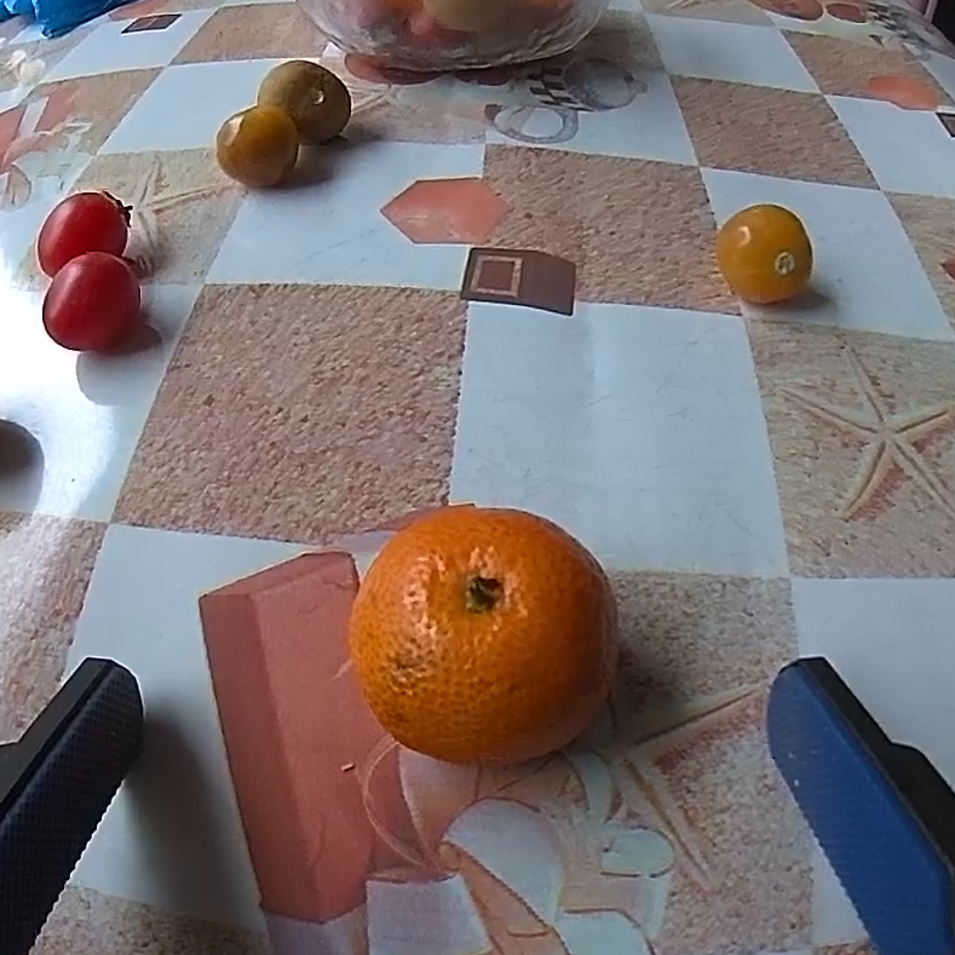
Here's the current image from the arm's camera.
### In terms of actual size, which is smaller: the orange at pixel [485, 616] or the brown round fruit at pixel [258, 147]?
The brown round fruit

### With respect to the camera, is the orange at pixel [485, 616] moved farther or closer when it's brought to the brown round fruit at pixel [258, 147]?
Farther

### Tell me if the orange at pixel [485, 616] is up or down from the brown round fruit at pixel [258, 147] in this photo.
Down

